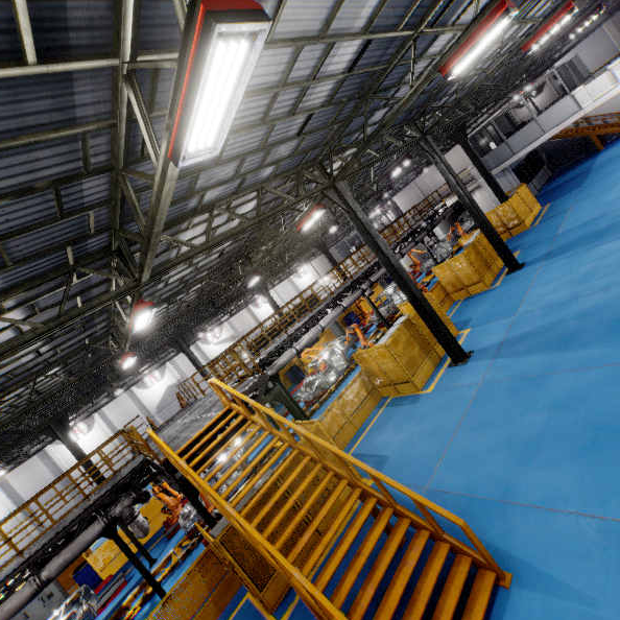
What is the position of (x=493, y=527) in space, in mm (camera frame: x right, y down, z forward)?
(3431, 4084, 6382)

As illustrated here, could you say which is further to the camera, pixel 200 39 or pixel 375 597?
pixel 375 597

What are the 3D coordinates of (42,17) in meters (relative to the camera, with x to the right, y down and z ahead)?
(-2.47, -2.70, 3.01)

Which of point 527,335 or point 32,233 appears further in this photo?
point 527,335

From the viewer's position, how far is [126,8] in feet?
10.7

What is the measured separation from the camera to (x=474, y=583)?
555 cm

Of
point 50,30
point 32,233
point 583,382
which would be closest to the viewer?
point 50,30

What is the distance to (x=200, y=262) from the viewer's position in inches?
557

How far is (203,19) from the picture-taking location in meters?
2.43

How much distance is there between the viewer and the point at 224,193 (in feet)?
30.8

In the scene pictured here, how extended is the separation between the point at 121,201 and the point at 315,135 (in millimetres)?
6351

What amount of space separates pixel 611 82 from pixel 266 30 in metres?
26.3

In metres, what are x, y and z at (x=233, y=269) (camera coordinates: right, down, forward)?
(-4.58, -2.39, 19.70)

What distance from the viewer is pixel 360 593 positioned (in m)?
5.74

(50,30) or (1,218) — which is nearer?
(50,30)

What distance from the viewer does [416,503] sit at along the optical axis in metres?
5.94

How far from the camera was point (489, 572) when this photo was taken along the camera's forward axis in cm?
556

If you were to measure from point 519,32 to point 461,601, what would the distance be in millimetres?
21547

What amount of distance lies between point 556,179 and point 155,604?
3867 cm

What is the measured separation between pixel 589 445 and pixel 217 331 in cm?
3607

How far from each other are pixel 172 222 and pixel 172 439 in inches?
298

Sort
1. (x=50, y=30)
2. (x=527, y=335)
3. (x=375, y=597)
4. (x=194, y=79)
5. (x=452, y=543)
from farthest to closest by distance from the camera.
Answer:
(x=527, y=335) > (x=375, y=597) > (x=452, y=543) > (x=50, y=30) > (x=194, y=79)

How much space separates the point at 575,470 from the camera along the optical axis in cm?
633
